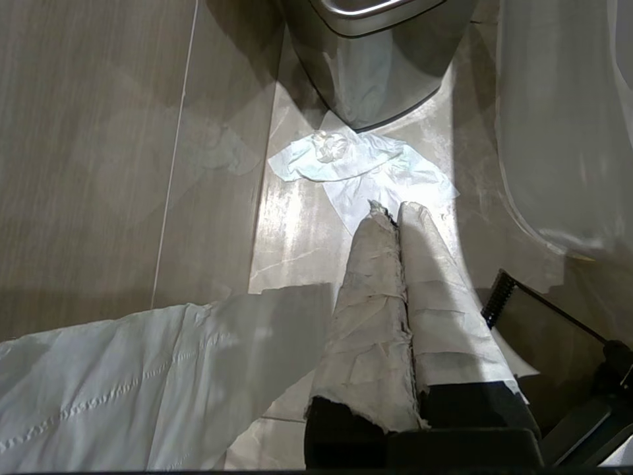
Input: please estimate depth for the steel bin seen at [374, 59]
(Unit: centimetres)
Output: 41.2 centimetres or so.
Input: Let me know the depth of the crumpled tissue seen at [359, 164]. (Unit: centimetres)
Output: 60.9 centimetres.
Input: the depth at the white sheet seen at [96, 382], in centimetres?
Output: The camera is 12.2 centimetres from the white sheet seen at [96, 382].
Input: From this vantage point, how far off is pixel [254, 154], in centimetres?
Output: Roughly 58.3 centimetres.
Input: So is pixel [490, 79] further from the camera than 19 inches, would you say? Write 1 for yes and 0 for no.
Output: 1
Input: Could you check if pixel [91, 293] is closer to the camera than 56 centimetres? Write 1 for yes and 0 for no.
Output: 1
